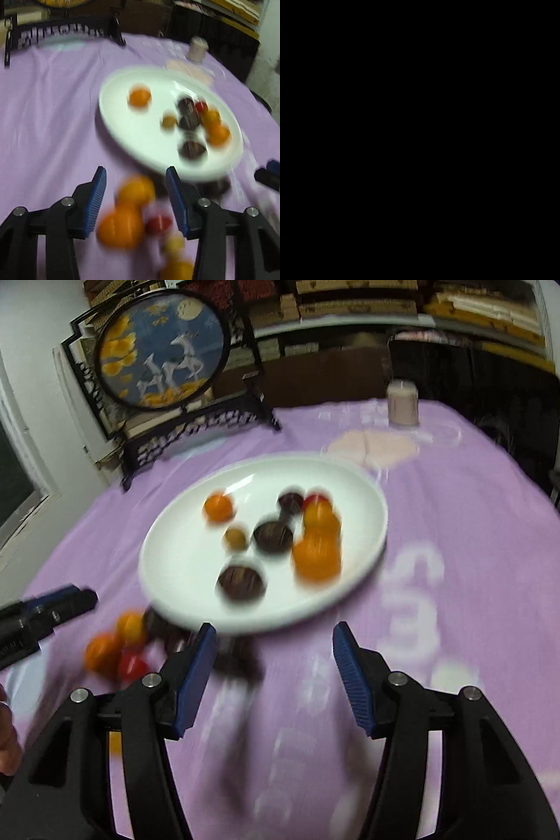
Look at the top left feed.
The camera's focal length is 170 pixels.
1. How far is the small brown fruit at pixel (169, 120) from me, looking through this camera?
Roughly 26.1 centimetres.
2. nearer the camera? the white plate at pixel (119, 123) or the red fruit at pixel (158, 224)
The red fruit is nearer.
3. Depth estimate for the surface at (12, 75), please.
I'd say 28.4 centimetres.
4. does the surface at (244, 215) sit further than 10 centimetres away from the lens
no
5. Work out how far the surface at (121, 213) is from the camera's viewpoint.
14.2 centimetres from the camera.
